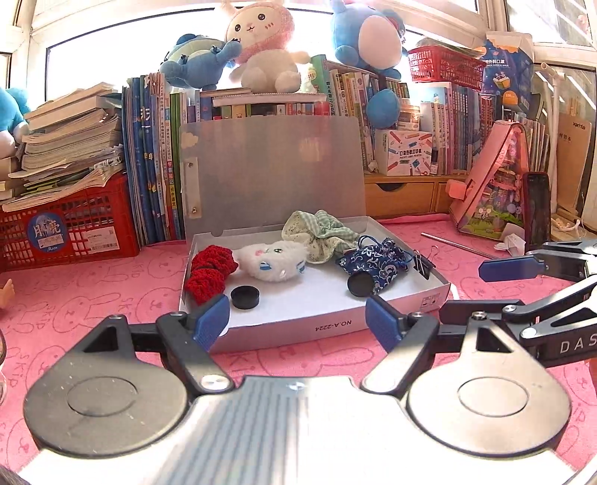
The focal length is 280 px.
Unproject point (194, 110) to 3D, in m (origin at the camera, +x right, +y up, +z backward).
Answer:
(-0.175, 0.210, -0.417)

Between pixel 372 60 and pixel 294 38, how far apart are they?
17.6cm

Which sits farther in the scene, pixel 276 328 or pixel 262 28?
pixel 262 28

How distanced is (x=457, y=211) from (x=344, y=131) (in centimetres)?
29.3

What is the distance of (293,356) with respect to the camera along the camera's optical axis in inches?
9.76

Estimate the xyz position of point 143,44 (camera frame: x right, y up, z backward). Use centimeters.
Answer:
(-37.5, 46.1, -48.2)

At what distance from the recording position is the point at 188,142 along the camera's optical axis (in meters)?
0.42

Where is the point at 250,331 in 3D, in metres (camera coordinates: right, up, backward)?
(-0.043, -0.088, -0.240)

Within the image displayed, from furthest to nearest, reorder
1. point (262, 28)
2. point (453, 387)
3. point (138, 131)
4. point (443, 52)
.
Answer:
point (443, 52)
point (262, 28)
point (138, 131)
point (453, 387)

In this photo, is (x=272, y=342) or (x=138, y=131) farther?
(x=138, y=131)

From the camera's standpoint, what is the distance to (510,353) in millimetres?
59

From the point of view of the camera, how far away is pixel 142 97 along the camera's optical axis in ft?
1.16

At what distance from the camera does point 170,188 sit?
436 millimetres

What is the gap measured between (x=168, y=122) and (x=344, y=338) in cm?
41.1

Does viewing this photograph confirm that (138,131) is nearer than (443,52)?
Yes

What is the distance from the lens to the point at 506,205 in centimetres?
45.1

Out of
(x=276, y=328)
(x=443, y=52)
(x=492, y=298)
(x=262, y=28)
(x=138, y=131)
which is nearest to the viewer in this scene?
(x=276, y=328)

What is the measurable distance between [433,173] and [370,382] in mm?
610

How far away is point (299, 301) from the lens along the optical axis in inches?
12.84

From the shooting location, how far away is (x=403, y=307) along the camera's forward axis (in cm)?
28.0

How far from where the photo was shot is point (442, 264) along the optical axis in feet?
1.32

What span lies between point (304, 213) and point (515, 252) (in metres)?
0.40

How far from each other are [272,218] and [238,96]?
22.0cm
